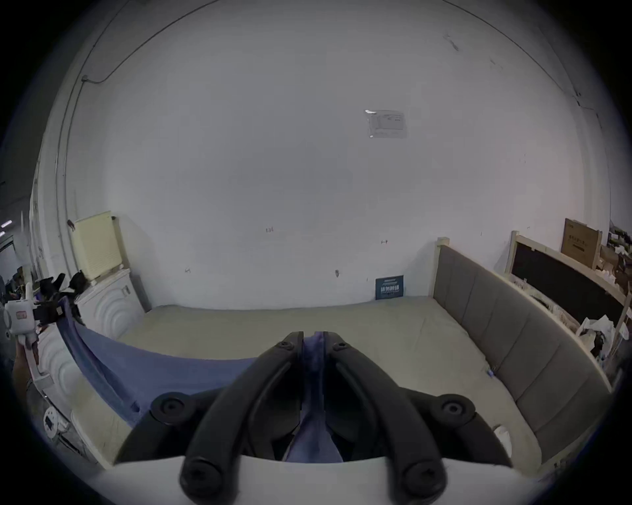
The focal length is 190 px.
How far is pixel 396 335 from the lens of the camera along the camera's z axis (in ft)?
2.398

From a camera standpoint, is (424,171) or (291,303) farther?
(291,303)

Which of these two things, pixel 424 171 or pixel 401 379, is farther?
pixel 424 171

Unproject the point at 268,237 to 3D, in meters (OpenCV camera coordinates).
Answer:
(-0.253, -0.081, 0.980)

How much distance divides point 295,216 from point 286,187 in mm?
156

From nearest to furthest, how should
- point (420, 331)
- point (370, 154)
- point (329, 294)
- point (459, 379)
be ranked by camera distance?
point (459, 379) < point (420, 331) < point (370, 154) < point (329, 294)

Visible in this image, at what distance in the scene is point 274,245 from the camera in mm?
990

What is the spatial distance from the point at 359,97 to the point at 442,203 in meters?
0.733

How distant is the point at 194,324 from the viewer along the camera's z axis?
92.5cm

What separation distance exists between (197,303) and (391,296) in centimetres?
131.7

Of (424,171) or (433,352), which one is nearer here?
(433,352)

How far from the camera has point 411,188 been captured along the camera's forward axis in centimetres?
87.4

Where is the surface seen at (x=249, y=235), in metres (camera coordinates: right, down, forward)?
(-0.363, -0.095, 0.979)

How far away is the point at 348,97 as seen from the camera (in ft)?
2.404

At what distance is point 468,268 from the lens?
0.644 meters

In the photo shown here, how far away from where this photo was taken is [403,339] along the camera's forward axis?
0.701m

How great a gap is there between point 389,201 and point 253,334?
3.184 feet

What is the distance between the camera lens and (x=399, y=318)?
33.18 inches

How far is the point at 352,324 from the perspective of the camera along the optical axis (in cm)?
86.7

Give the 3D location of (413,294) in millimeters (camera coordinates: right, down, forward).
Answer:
(612, 257, 1053)

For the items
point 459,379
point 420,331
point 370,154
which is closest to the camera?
point 459,379

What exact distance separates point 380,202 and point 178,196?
1181 mm

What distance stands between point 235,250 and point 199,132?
2.444ft
